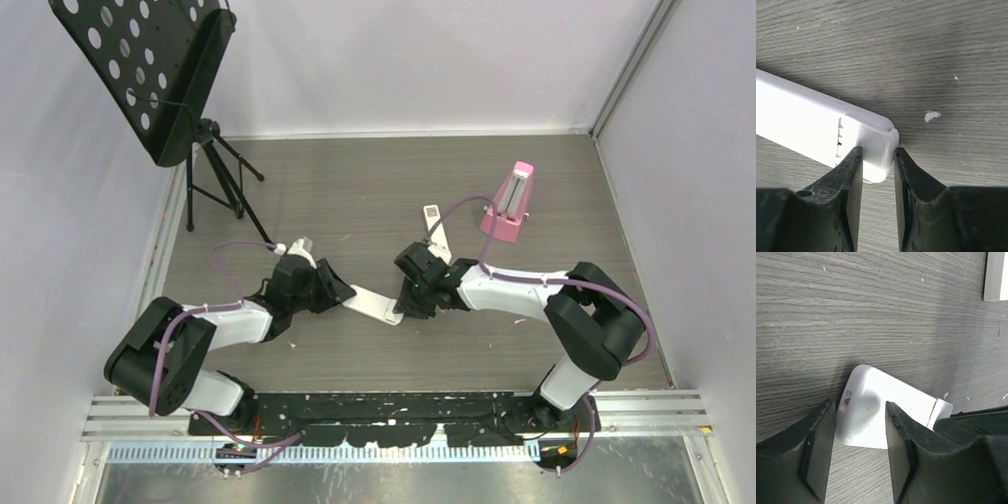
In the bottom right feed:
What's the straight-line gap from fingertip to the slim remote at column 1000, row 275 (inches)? 9.0
